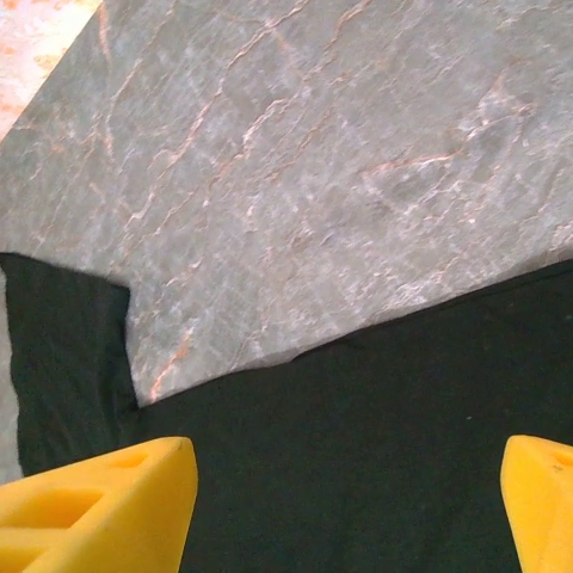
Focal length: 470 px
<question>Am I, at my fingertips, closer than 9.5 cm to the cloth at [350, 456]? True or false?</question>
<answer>False</answer>
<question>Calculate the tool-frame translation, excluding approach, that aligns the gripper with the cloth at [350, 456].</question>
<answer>0.2 cm right and 13.7 cm down</answer>
